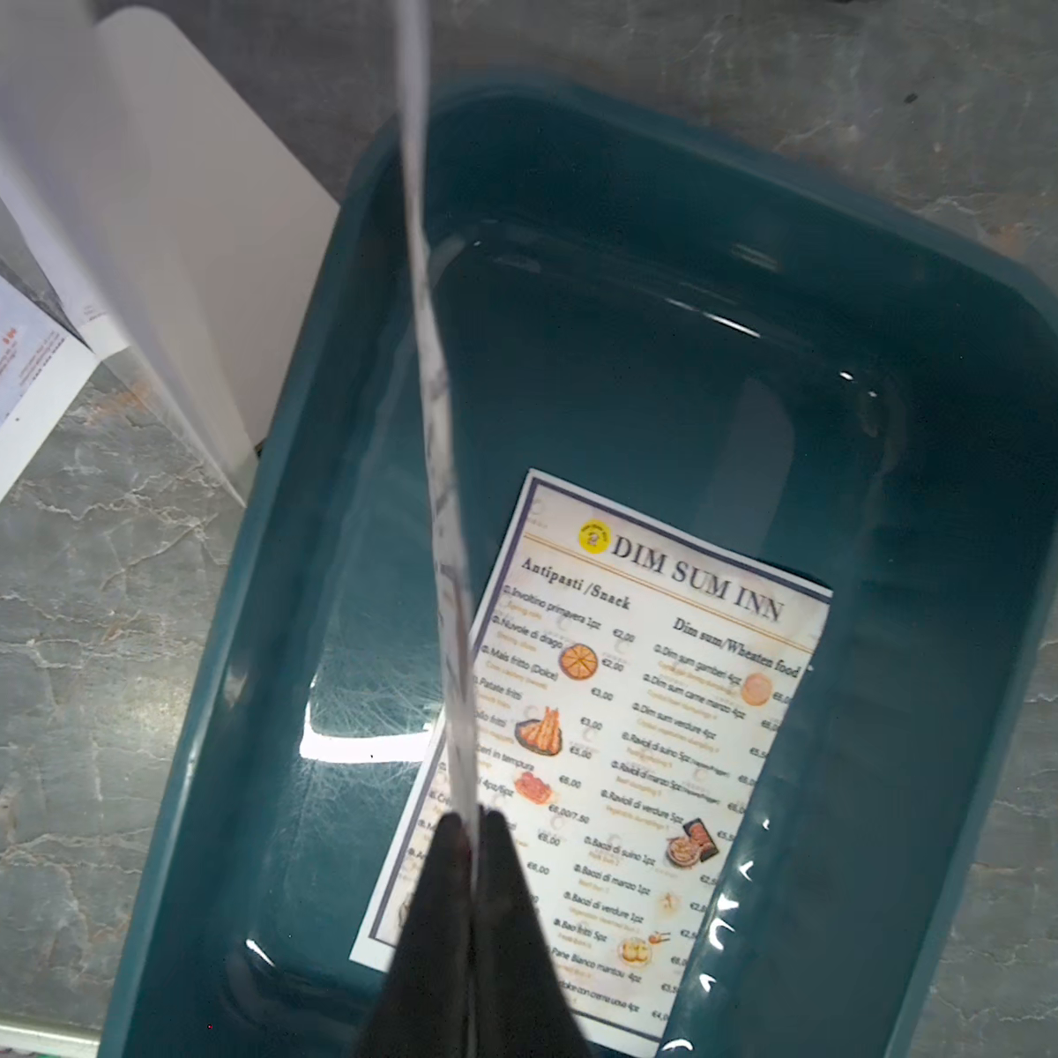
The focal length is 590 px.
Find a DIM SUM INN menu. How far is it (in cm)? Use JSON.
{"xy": [644, 644], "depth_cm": 25.0}
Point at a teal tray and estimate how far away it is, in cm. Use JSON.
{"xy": [726, 343], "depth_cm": 24.6}
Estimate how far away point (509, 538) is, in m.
0.245
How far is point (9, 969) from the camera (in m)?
0.250
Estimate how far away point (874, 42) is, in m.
0.253
